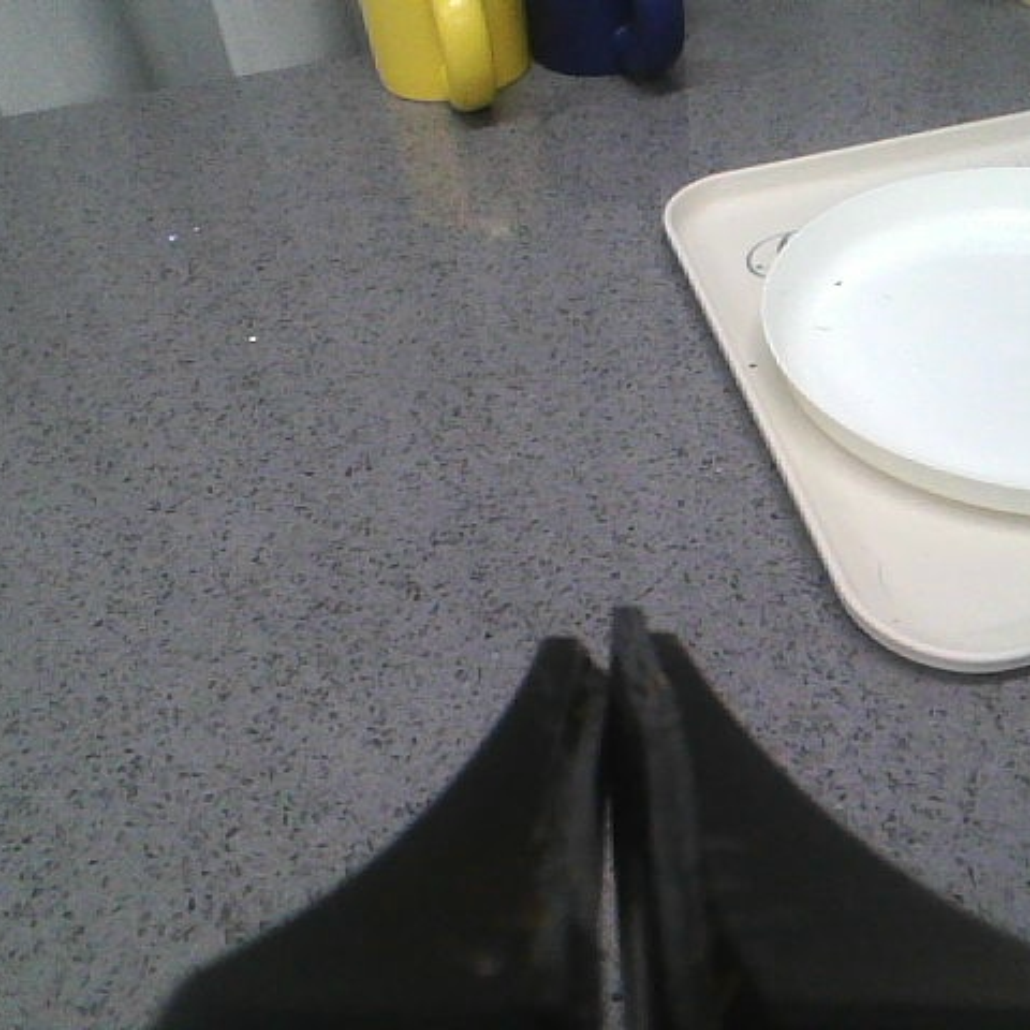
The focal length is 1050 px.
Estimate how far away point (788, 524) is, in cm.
32.3
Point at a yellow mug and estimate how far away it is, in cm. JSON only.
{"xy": [453, 52], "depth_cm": 52.1}
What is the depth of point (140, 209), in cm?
51.7
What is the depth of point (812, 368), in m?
0.370
